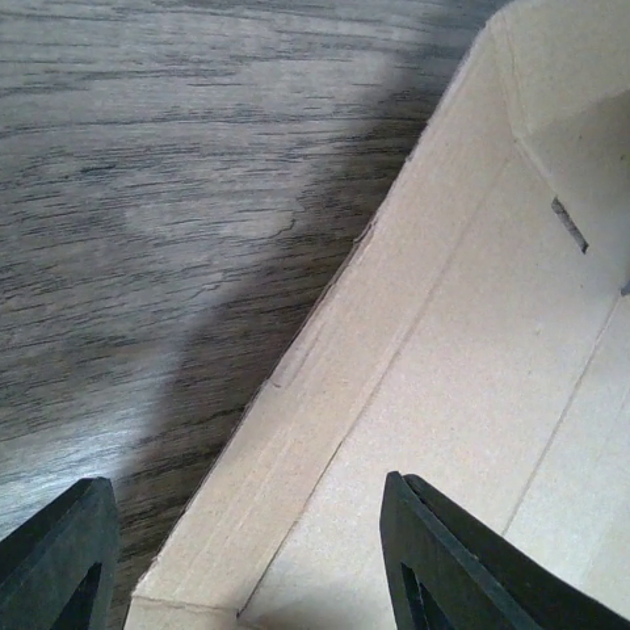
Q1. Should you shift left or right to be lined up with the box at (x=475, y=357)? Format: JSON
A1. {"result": "right"}

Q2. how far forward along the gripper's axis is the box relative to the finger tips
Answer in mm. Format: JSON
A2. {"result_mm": 88}

